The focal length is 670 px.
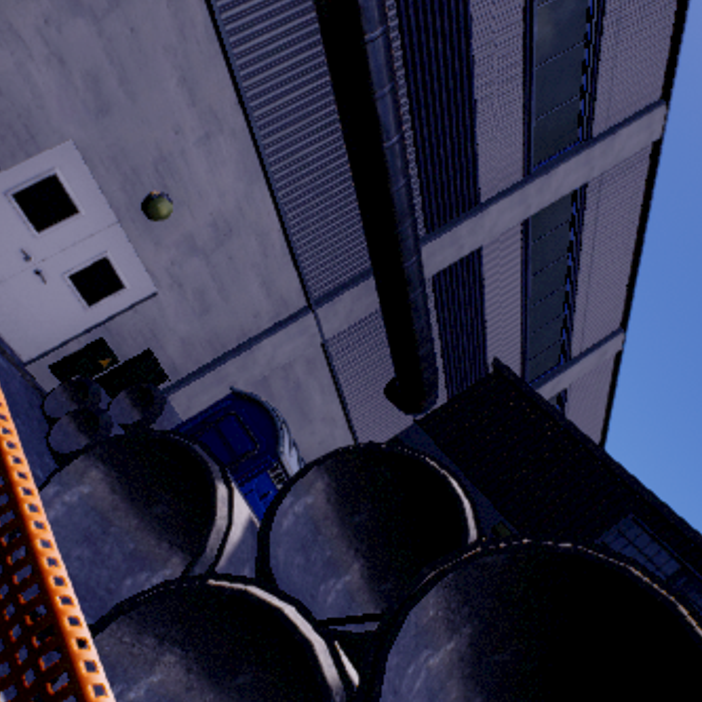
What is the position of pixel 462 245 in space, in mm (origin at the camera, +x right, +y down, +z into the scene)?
(2508, -2331, 15175)

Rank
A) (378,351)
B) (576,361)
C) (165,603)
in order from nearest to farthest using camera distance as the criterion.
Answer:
(165,603), (378,351), (576,361)

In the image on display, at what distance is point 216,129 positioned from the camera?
35.2 ft

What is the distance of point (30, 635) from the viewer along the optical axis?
92.9 inches

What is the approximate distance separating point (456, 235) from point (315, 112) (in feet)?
15.3

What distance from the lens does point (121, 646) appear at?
4.34m

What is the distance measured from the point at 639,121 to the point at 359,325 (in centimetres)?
823

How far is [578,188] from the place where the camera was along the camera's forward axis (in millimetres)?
16618

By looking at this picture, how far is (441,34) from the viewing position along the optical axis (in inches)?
472

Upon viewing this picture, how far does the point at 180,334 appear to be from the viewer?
12605 millimetres

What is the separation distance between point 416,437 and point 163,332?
5210mm

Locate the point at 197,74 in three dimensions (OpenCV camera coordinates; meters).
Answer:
(-2.23, -4.00, 10.10)

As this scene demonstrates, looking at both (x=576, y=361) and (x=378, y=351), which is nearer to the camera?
(x=378, y=351)

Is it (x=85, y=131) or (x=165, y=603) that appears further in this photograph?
(x=85, y=131)

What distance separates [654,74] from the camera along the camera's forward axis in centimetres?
1570

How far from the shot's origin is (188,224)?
1141 cm

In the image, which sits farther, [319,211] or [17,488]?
[319,211]

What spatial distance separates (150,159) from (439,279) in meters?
7.46

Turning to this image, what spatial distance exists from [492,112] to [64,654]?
1331 cm

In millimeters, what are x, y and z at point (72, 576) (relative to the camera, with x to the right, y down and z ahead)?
(-2716, 2212, 6539)

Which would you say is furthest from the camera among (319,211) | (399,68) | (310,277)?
(310,277)

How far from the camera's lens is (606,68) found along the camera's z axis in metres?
14.7

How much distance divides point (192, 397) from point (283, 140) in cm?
523
